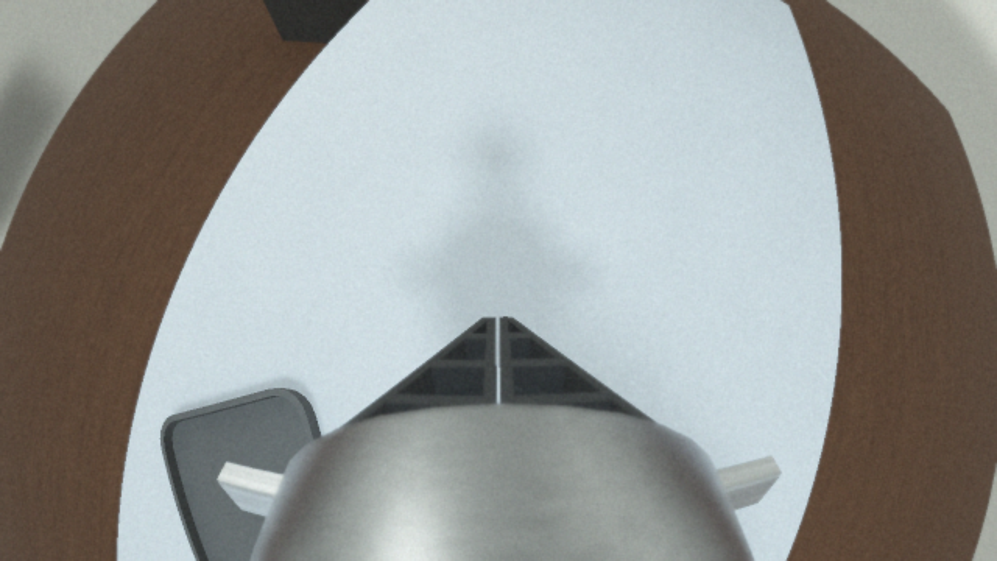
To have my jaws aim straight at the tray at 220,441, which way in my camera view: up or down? Down.
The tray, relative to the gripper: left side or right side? Left.
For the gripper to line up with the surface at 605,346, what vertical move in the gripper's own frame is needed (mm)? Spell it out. Down by seventy-two millimetres.
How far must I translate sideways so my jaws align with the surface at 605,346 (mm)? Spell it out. Right by sixty-seven millimetres.
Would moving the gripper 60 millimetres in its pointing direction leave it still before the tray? No.
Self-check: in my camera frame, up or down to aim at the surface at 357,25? Up.
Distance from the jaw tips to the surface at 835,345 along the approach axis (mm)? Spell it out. Seventy-five millimetres.
